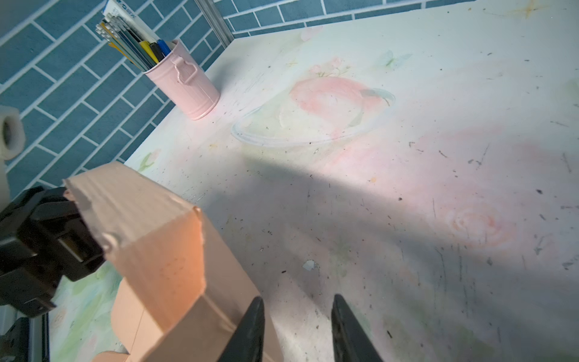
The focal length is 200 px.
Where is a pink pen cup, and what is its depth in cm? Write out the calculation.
Position in the image: (178, 76)
Opposite edges: (169, 98), (200, 67)
Size in pixels = √((200 - 169)² + (98 - 67)²) = 44 px
True size ≈ 8.9 cm
Depth = focal length · true size / size in pixels = 200 · 8.9 / 44 = 40.5 cm
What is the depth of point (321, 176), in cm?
25.1
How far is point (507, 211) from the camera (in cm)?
16.1
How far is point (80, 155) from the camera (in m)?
0.505
